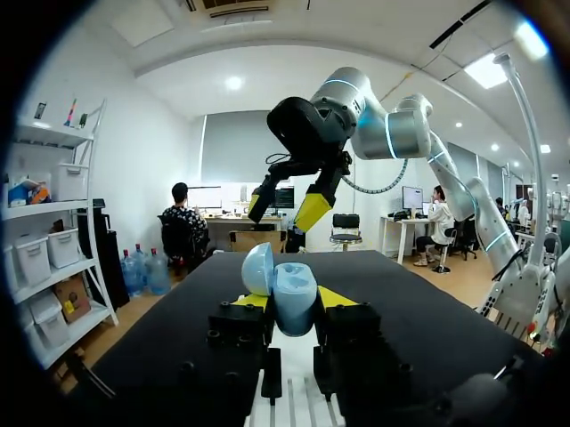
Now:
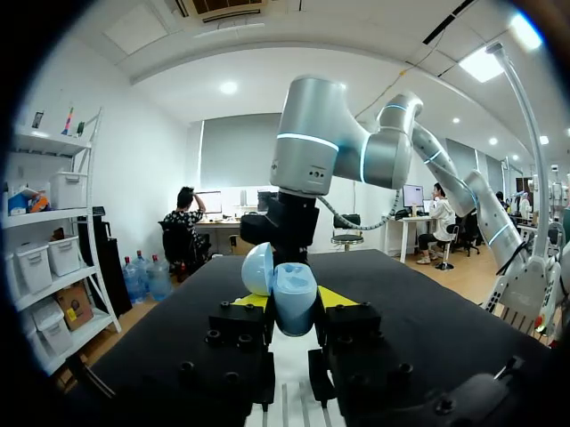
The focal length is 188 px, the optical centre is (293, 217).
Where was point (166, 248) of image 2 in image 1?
[164, 242]
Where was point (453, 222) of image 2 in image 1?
[452, 226]
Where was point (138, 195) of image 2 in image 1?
[138, 188]
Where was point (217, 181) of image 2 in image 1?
[218, 177]
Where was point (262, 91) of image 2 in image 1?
[266, 88]
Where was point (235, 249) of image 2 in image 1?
[234, 245]
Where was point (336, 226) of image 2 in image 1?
[335, 225]
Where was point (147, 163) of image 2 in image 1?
[148, 156]
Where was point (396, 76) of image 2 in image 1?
[401, 78]
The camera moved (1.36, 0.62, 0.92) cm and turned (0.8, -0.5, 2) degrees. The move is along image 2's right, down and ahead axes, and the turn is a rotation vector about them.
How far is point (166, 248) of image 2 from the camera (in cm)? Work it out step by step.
In image 1: (164, 242)
Lens distortion: too large to triangulate
Depth ≈ 172.8 cm
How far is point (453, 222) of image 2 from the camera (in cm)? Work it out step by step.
In image 1: (452, 226)
Lens distortion: too large to triangulate
Depth ≈ 179.2 cm
